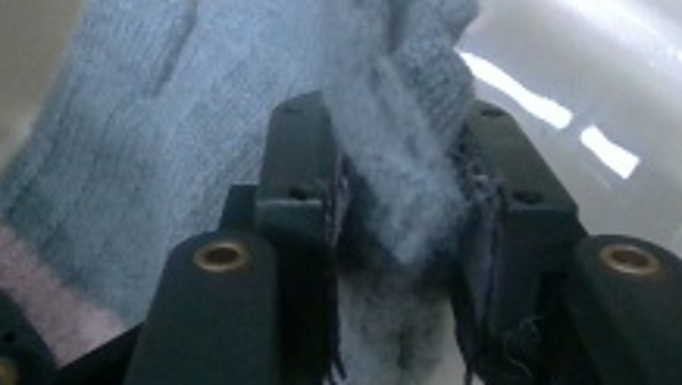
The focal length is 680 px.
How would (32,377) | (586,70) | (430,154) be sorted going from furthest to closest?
(586,70)
(430,154)
(32,377)

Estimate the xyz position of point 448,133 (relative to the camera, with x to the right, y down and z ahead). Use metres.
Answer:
(0.015, -0.008, 0.095)

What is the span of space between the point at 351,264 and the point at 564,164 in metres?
0.093

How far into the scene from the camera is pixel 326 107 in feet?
0.328

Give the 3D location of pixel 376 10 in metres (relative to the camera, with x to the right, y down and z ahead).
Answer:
(0.006, -0.028, 0.104)

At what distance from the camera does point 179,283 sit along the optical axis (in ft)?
0.221

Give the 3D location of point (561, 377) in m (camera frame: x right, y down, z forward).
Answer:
(0.023, 0.019, 0.075)

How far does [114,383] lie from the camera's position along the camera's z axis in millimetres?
65

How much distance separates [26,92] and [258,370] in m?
0.174

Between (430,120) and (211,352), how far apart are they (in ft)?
0.160

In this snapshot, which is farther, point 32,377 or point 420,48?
point 420,48

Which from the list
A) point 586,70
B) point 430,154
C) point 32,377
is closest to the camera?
point 32,377

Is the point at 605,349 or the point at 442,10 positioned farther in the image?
the point at 442,10

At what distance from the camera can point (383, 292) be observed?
0.095 meters

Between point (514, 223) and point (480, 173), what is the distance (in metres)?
0.012

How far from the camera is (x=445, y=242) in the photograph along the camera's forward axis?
89 millimetres

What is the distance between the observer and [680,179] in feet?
0.534

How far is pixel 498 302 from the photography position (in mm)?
80

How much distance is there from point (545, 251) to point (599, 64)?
0.368 ft

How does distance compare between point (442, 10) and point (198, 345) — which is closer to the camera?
point (198, 345)

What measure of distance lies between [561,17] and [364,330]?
118 mm

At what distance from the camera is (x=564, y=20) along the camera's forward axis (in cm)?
17.8

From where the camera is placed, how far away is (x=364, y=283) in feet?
0.311
